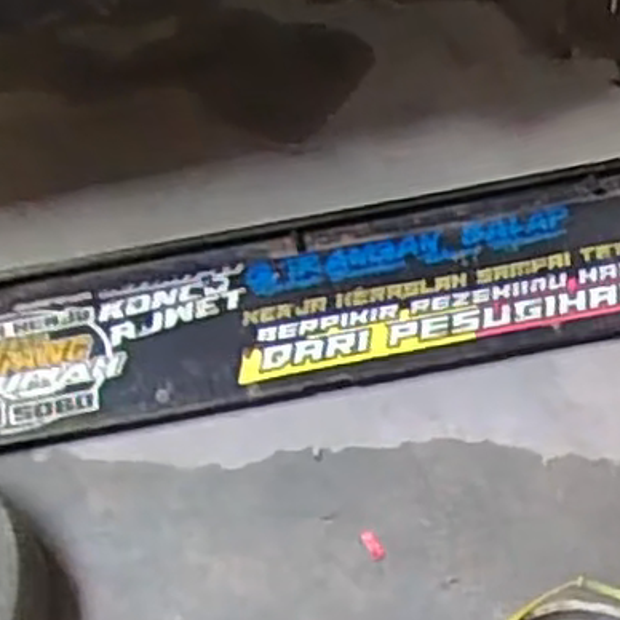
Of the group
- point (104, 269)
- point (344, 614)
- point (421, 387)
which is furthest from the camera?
point (104, 269)

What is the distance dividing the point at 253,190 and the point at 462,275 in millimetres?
490

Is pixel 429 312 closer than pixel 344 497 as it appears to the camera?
No

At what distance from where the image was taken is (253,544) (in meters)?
1.541

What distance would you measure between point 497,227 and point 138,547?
2.624 ft

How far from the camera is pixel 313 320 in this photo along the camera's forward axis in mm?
1739

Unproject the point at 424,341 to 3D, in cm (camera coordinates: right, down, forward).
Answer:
(18.6, 5.1, 169.4)

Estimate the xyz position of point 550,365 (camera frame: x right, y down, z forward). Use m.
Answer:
(0.383, 0.087, 1.640)

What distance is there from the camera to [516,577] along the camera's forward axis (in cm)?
144.4

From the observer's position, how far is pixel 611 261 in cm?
174.5

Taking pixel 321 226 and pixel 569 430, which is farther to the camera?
pixel 321 226

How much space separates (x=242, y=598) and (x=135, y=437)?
323 mm

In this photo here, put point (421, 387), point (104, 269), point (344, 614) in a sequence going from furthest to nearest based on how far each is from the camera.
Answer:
point (104, 269), point (421, 387), point (344, 614)

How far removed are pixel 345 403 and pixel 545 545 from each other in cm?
38.8

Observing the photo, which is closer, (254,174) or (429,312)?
(429,312)

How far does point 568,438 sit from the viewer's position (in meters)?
1.566

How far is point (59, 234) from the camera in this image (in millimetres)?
2069

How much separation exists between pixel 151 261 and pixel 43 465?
0.419 meters

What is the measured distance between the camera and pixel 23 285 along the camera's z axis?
1.851 m

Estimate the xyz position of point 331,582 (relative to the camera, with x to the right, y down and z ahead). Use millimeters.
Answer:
(30, 390, 1474)

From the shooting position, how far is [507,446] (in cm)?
158.5

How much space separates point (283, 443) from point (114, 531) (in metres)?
0.284

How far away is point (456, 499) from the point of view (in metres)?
1.540
